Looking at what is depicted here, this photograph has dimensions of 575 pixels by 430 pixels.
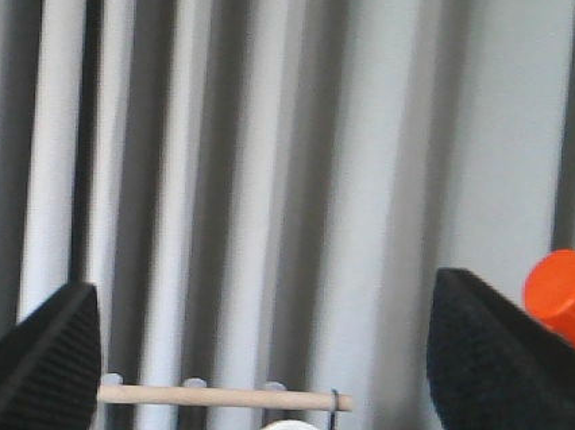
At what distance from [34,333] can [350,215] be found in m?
0.611

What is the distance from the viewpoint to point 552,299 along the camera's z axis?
1.842 feet

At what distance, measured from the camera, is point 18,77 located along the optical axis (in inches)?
25.69

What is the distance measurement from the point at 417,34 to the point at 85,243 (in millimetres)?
396

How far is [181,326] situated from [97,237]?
0.125 m

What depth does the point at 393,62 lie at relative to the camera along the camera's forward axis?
659 millimetres

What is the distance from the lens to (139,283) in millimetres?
710

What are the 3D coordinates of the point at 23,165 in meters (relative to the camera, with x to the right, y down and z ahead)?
(-0.271, -0.051, 0.676)

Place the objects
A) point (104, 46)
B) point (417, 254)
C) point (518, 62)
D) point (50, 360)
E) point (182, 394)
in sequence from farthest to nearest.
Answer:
point (417, 254) → point (518, 62) → point (104, 46) → point (182, 394) → point (50, 360)

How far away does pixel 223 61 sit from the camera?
2.241 ft

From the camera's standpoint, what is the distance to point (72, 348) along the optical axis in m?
0.101

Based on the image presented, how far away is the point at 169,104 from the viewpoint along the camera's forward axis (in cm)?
66.4

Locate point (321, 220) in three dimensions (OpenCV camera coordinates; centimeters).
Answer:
(3.8, 0.6, 72.7)

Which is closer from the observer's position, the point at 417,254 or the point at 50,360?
the point at 50,360

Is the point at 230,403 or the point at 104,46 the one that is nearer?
the point at 230,403

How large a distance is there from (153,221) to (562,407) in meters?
0.644

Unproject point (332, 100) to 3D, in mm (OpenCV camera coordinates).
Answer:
(49, -124, 706)

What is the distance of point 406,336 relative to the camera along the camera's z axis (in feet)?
2.543

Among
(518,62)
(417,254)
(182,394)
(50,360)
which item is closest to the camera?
(50,360)

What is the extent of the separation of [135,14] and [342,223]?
0.305 metres

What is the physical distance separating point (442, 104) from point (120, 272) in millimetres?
386

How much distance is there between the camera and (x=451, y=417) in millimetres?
110

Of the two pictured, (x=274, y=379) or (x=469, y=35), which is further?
(x=274, y=379)
